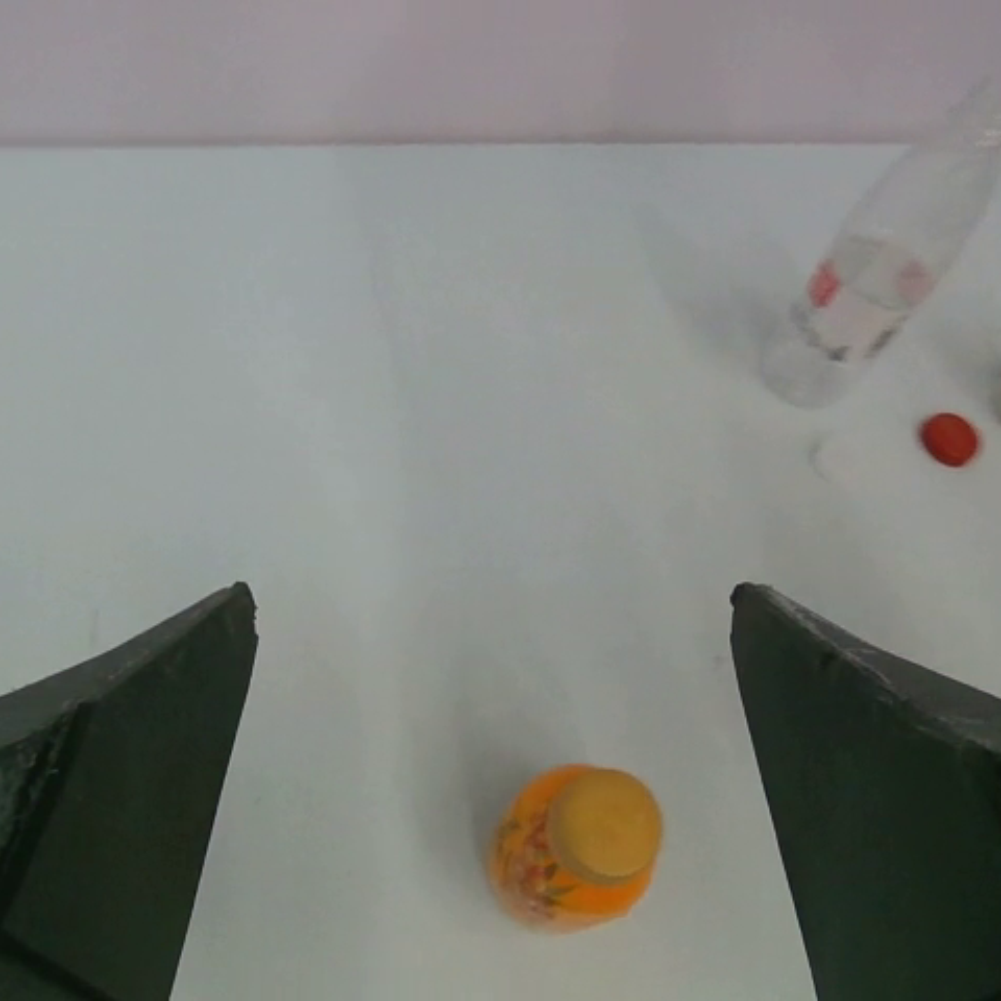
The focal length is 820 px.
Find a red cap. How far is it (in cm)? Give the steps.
Location: (949, 438)
Edges: (929, 417), (970, 458)
Size in pixels = sqrt((970 - 929)^2 + (458 - 417)^2) = 58 px
Physical size: about 3.9 cm
Depth = focal length * physical size / size in pixels = 820 * 3.9 / 58 = 55.1 cm
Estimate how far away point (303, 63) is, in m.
0.595
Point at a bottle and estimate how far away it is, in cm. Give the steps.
Location: (908, 228)
Edges: (849, 217), (935, 283)
Size in pixels = sqrt((935 - 849)^2 + (283 - 217)^2) = 108 px
Physical size: about 6.2 cm
Depth = focal length * physical size / size in pixels = 820 * 6.2 / 108 = 47.1 cm
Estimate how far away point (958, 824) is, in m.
0.076
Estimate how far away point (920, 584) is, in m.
0.509
